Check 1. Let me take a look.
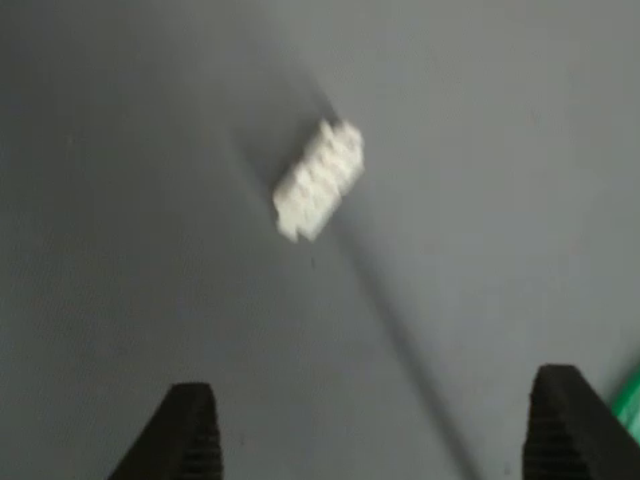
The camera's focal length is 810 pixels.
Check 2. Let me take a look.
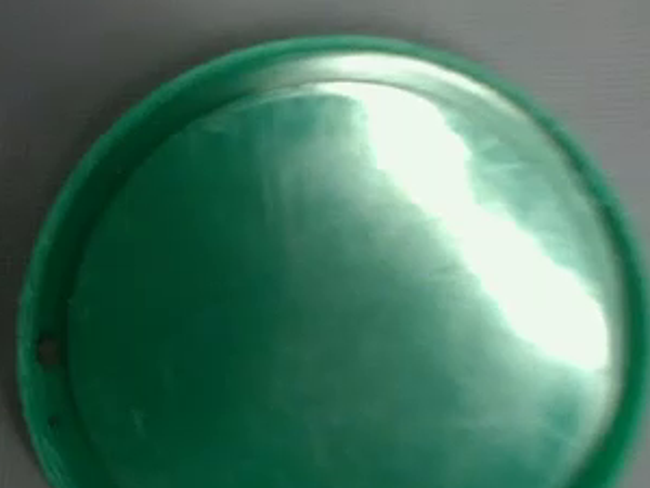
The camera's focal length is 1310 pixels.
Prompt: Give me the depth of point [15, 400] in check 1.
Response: 9 inches

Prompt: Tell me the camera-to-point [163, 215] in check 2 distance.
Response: 7 inches

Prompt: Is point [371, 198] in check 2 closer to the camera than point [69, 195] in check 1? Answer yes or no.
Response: yes

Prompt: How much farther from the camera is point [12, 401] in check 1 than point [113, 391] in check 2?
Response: 2 inches

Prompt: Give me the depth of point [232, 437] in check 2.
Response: 7 inches

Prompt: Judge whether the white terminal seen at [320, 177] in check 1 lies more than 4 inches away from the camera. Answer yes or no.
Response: yes

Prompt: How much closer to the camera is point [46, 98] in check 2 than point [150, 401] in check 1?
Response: 2 inches

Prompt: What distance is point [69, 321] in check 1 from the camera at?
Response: 9 inches

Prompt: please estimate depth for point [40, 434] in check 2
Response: 7 inches

